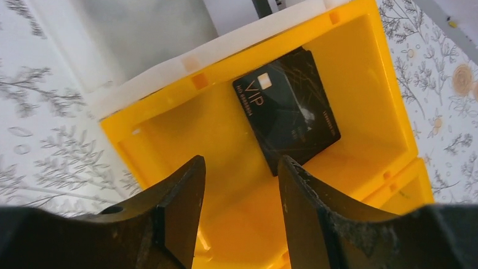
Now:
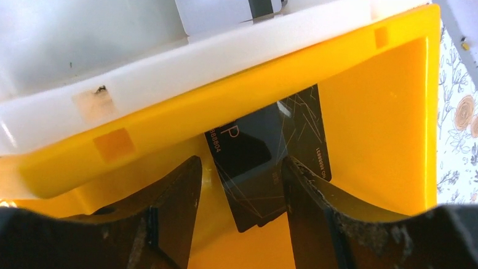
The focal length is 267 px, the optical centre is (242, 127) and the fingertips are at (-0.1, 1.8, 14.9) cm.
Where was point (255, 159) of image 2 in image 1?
[278, 120]
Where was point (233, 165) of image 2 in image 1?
[263, 125]
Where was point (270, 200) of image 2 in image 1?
[293, 151]
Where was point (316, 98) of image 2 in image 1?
[316, 74]
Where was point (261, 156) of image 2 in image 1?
[282, 118]
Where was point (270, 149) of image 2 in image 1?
[288, 113]
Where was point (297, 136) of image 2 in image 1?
[306, 102]
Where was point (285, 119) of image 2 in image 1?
[295, 89]
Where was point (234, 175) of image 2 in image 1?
[265, 133]
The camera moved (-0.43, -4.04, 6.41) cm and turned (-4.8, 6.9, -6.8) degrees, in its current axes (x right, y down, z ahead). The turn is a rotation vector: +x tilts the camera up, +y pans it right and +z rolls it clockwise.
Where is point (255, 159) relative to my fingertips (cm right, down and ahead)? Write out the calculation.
Same point in image 1: (278, 120)
Lens distortion: small
Corrected for the turn = (278, 120) rotated by (4.8, -6.9, 6.8) degrees = (248, 100)
Shift in y = 100 - 159 = -59 px
Pixels from centre = 100 - 127 = -27 px
Depth = (focal length * move down - pixels from centre * move ahead) / shift = (267 * (-4.04) - (-27) * 6.41) / (-59) = (-1078.68 - (-173.07)) / (-59) = -905.61 / (-59) = 15.3 cm
Right of the camera = (x - centre x) * depth / focal length = (255 - 242) * 15.3 / 267 = 0.7 cm
Down from the camera = (y - centre y) * depth / focal length = (159 - 127) * 15.3 / 267 = 1.8 cm
Offset = (right, down, depth) - fingertips = (0.7, 1.8, 15.3) - (-0.1, 1.8, 14.9) = (0.8, 0.0, 0.4) cm
Between the fingers? yes
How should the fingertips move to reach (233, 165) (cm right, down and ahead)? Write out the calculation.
Same point in image 1: (263, 125)
Lens distortion: small
Corrected for the turn = (263, 125) rotated by (4.8, -6.9, 6.8) degrees = (232, 103)
Shift in y = 103 - 165 = -62 px
Pixels from centre = 103 - 127 = -24 px
Depth = (focal length * move down - pixels from centre * move ahead) / shift = (267 * (-4.04) - (-24) * 6.41) / (-62) = (-1078.68 - (-153.84)) / (-62) = -924.84 / (-62) = 14.9 cm
Right of the camera = (x - centre x) * depth / focal length = (233 - 242) * 14.9 / 267 = -0.5 cm
Down from the camera = (y - centre y) * depth / focal length = (165 - 127) * 14.9 / 267 = 2.1 cm
Offset = (right, down, depth) - fingertips = (-0.5, 2.1, 14.9) - (-0.1, 1.8, 14.9) = (-0.4, 0.3, 0.0) cm
Between the fingers? yes
